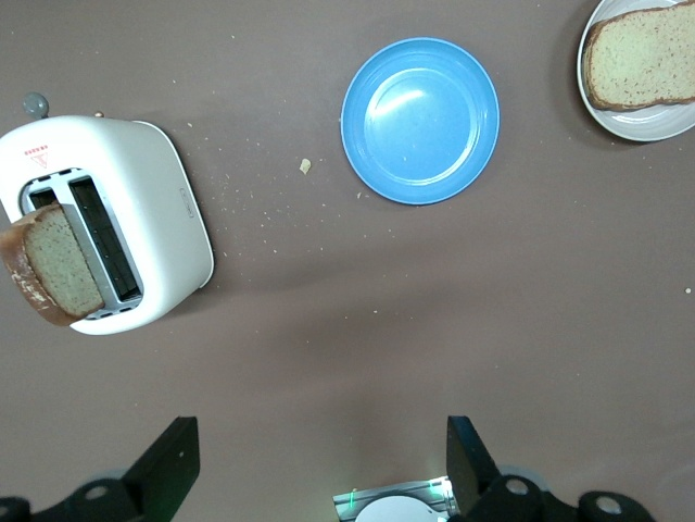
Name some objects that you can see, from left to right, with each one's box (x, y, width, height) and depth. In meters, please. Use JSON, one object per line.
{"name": "bread slice", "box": [0, 203, 104, 123], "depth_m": 0.371}
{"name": "white toaster", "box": [0, 115, 214, 220], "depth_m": 0.411}
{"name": "blue plate", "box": [341, 38, 159, 166], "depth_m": 0.538}
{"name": "white plate", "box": [577, 0, 118, 141], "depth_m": 0.539}
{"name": "bread slice", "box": [582, 0, 113, 111], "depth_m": 0.512}

